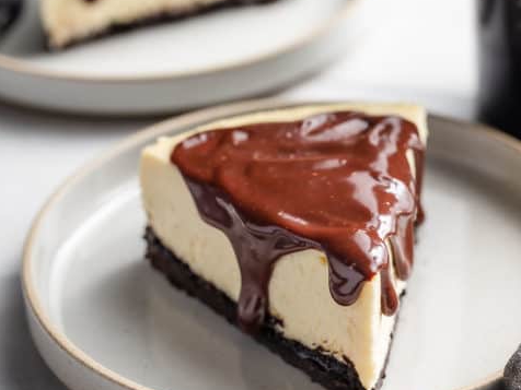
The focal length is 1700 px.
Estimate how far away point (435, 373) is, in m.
0.535
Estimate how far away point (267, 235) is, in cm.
53.9
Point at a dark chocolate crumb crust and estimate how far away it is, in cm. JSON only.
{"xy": [193, 11], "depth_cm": 76.0}
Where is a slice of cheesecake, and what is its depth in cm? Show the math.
Position in the image: (296, 228)
Edges: (177, 134), (396, 316)
Size in pixels = √((396 − 177)² + (316 − 134)²) = 285 px
Physical size ≈ 9.2 cm
Distance from the camera = focal length × physical size ÷ size in pixels = 1700 × 9.2 ÷ 285 = 54.9 cm
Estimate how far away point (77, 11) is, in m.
0.734
